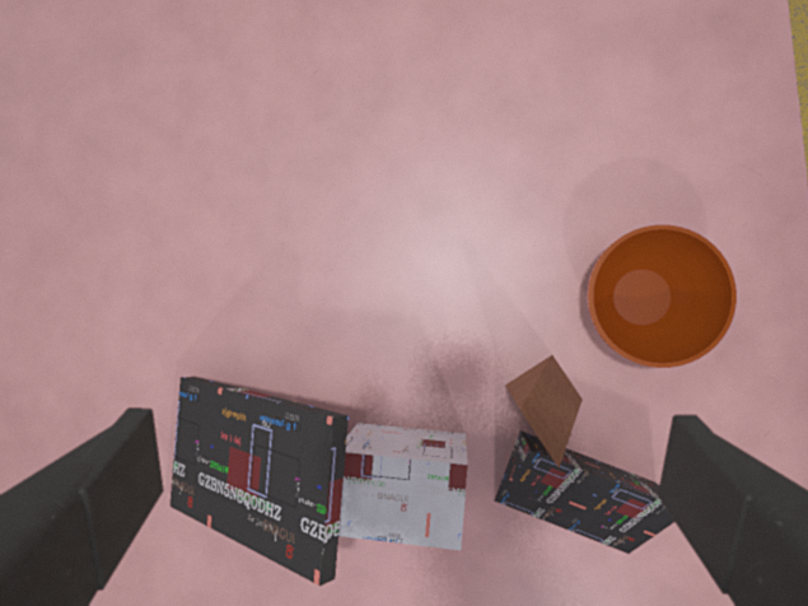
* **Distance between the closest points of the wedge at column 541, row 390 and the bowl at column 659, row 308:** 5.4 centimetres
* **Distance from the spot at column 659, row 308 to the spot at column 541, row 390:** 15.8 centimetres
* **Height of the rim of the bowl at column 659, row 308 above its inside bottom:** 5.4 centimetres
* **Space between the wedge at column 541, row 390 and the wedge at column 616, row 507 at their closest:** 0.5 centimetres
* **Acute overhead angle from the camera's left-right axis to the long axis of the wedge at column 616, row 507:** 20 degrees
